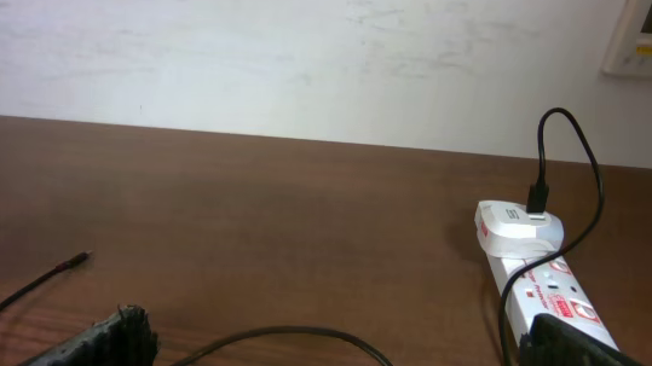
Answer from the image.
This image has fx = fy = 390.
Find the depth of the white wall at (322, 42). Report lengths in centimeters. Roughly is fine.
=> 56
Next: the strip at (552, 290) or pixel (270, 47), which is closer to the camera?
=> strip at (552, 290)
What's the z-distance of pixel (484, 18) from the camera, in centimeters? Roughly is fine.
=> 52
